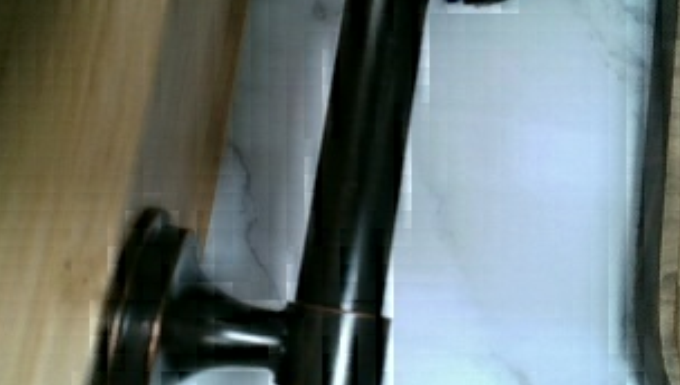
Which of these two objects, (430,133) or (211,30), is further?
(430,133)

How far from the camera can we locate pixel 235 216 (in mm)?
242

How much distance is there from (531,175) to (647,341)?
0.228 ft

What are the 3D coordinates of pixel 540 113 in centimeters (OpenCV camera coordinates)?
(7.5, -3.0, 26.0)

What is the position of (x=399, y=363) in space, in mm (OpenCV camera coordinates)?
(20, 59, 242)

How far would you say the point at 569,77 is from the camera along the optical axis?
26.3 centimetres

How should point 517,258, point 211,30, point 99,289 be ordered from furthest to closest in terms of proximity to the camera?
point 517,258 > point 211,30 > point 99,289

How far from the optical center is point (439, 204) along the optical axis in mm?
252

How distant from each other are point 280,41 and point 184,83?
0.11 m

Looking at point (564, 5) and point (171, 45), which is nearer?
point (171, 45)

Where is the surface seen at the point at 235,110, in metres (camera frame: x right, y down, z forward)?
(-0.037, -0.029, 0.246)

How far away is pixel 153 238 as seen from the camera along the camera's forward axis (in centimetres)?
13.7

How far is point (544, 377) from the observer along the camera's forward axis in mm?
248

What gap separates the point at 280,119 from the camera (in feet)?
0.81

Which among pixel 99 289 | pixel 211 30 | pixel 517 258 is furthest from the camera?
pixel 517 258

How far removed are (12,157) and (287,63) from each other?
5.84 inches

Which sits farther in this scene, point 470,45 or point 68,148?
point 470,45

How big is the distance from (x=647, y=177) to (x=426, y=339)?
10.1cm

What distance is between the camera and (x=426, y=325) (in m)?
0.24

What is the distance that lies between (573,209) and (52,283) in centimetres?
19.7

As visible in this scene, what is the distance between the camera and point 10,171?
112mm

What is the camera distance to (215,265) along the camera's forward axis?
9.39 inches

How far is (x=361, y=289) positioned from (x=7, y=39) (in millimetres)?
80
